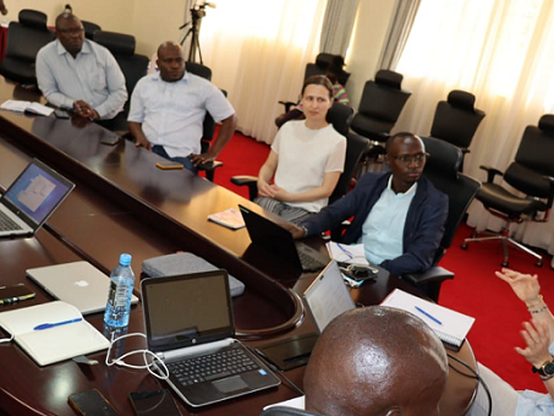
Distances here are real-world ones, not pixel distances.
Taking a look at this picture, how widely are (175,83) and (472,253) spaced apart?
8.85 ft

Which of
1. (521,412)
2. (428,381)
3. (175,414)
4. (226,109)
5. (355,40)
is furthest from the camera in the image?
(355,40)

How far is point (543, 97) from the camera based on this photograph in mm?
5615

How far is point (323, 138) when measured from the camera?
379 cm

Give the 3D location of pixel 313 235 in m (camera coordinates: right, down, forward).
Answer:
(0.17, 0.13, 3.10)

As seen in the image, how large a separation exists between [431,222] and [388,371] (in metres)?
2.09

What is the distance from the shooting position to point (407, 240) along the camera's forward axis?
3.20 metres

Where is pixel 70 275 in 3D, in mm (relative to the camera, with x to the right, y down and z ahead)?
(-686, 225, 2183)

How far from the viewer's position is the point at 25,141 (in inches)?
151

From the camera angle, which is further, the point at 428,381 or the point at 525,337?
the point at 525,337

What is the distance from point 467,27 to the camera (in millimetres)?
6089

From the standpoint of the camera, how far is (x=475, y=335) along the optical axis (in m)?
3.94

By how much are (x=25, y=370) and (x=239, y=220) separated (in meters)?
1.40

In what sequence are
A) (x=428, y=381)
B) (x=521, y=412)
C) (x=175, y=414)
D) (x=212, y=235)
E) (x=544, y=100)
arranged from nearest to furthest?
(x=428, y=381)
(x=175, y=414)
(x=521, y=412)
(x=212, y=235)
(x=544, y=100)

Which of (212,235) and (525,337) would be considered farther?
(212,235)

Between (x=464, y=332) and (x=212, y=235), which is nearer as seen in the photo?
(x=464, y=332)

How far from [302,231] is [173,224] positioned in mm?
564

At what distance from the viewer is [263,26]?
805 centimetres

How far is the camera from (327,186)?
3.75 meters

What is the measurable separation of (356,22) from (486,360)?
173 inches

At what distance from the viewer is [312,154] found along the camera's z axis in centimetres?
379

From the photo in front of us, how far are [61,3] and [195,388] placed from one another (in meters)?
8.60

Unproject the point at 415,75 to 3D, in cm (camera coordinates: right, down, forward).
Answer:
(136, -131, 663)
